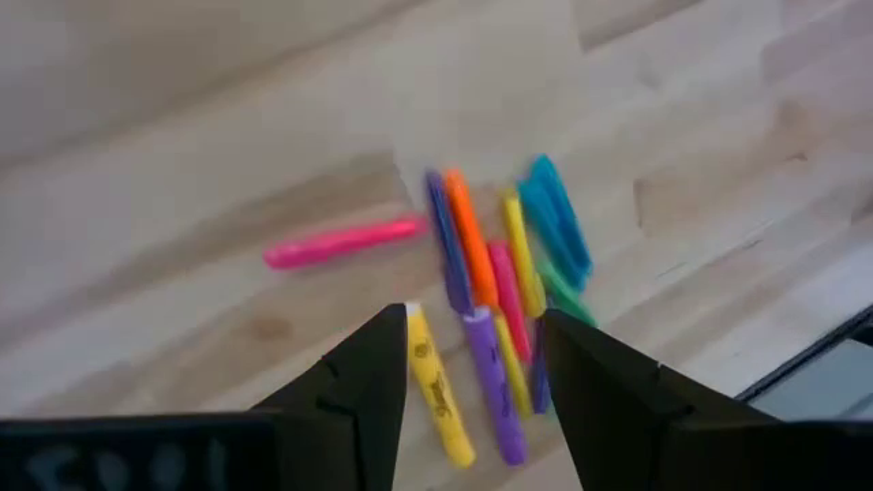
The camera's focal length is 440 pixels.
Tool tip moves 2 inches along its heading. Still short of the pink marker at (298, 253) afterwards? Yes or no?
yes

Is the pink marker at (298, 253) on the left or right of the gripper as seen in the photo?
left

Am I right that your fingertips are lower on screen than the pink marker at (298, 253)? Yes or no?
yes

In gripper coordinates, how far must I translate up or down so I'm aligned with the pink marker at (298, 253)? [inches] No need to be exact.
1 down

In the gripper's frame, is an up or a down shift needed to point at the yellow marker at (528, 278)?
down

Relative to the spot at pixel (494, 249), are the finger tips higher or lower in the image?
lower

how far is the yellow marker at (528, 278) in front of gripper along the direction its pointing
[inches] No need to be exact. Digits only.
6

